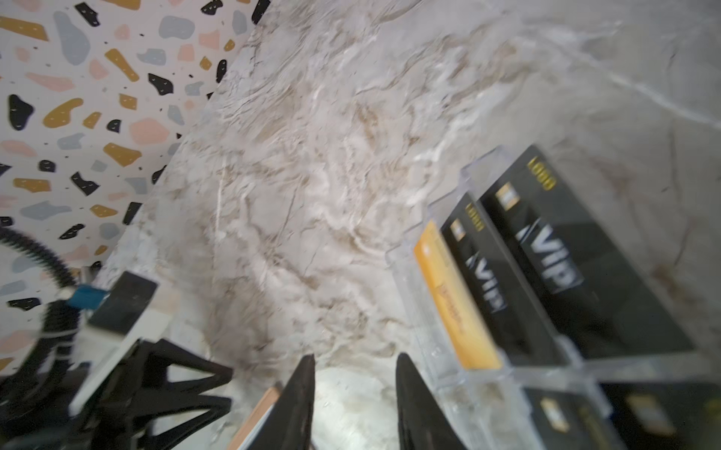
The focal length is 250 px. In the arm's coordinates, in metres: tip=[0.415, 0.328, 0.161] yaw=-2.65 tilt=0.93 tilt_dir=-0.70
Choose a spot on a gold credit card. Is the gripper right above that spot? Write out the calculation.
Gold credit card: at (474, 345)
Spot straight below the gripper: (430, 348)
Offset right in the image ≈ 0.037 m
Offset up in the image ≈ 0.005 m
Image right, in the arm's axes = (cos(yaw), sin(yaw)) = (cos(-2.65), sin(-2.65)) = (-0.882, -0.472)
Image up, in the arm's axes = (-sin(yaw), cos(yaw)) = (0.472, -0.882)
Move = offset right · image right + offset up · image up = 0.037 · (-0.882, -0.472) + 0.005 · (0.472, -0.882) = (-0.030, -0.022) m
Target = tip + move = (0.415, 0.328) + (-0.030, -0.022) = (0.385, 0.306) m
Length of the move = √((-0.030)² + (-0.022)²) = 0.037 m
Lined up (within 0.02 m)? 0.037 ≥ 0.02, so no
